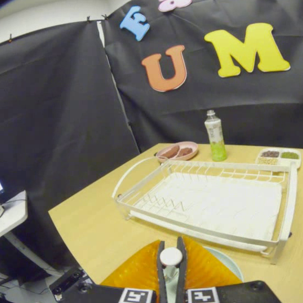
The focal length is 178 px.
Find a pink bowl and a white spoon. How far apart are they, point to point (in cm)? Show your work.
Pink bowl: pixel (176, 152), depth ≈ 83.5 cm
White spoon: pixel (170, 257), depth ≈ 10.4 cm
Offset in the image plane ≈ 16.9 cm
Depth offset = 83.5 − 10.4 = 73.1 cm
Straight-line distance = √(offset in the image plane² + depth offset²) = √(16.9² + 73.1²) = 75.0 cm
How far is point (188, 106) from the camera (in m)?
0.887
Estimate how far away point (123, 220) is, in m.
0.444
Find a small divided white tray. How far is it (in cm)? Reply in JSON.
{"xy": [278, 157], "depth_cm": 56.7}
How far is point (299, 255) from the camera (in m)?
0.212
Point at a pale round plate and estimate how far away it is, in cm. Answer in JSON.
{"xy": [228, 261], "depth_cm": 23.3}
